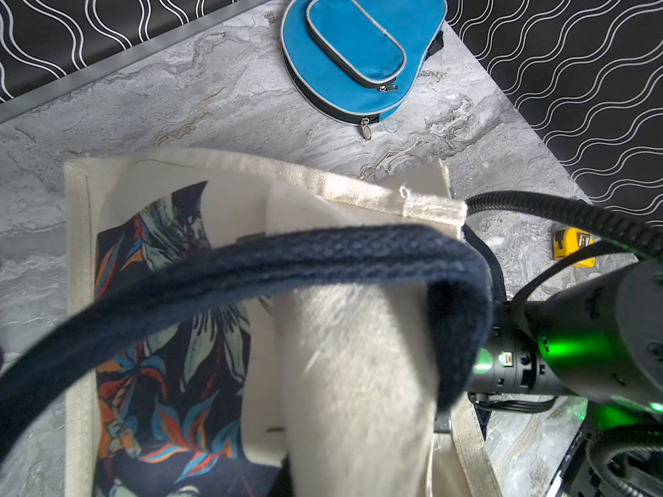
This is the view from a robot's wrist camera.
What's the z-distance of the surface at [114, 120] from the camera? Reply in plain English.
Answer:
Approximately 32.0cm.
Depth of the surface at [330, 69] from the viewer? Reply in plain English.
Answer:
Estimated at 36.1cm.
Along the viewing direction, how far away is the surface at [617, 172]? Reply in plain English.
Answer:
44.9cm or so.
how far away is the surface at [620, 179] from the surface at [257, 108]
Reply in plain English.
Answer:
Estimated: 59.2cm.
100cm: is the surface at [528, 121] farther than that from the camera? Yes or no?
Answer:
no
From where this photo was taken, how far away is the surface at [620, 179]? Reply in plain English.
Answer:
About 45.1cm.
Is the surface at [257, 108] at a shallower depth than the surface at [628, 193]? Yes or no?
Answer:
yes
